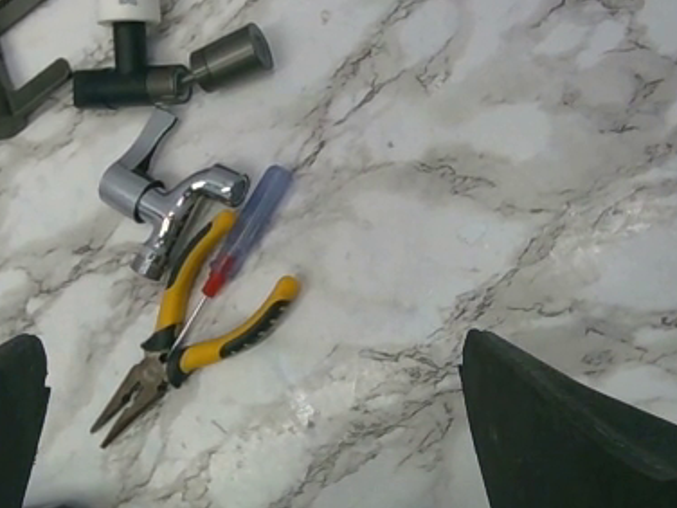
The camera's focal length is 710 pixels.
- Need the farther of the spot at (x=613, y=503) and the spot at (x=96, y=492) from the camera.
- The spot at (x=96, y=492).
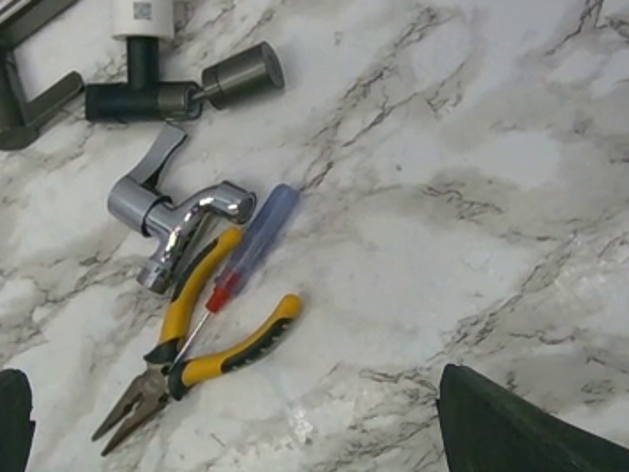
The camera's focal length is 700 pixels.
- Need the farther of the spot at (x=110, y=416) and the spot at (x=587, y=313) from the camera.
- The spot at (x=110, y=416).
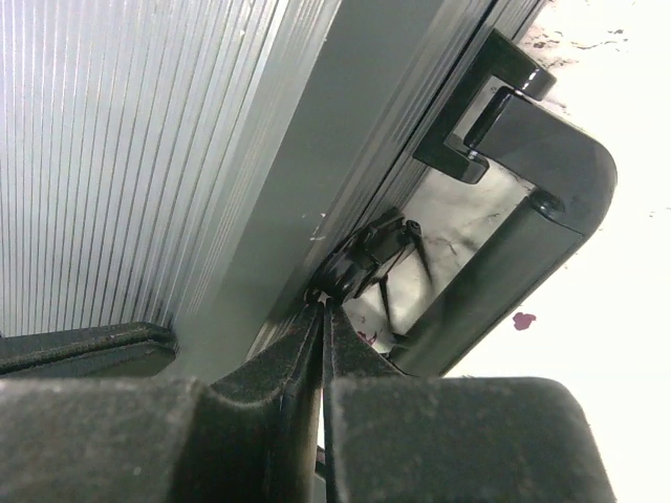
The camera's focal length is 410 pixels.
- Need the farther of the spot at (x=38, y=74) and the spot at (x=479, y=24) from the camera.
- The spot at (x=38, y=74).
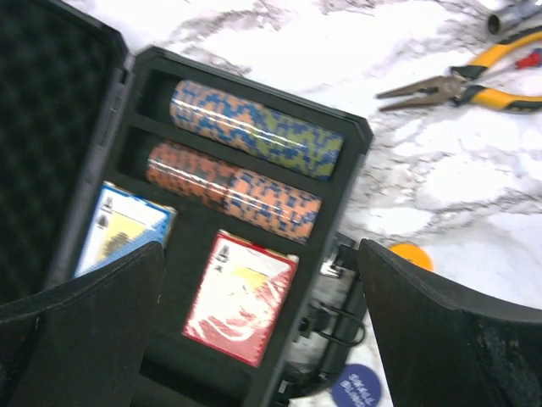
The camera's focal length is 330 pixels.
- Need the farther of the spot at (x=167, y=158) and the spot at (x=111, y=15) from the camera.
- The spot at (x=111, y=15).
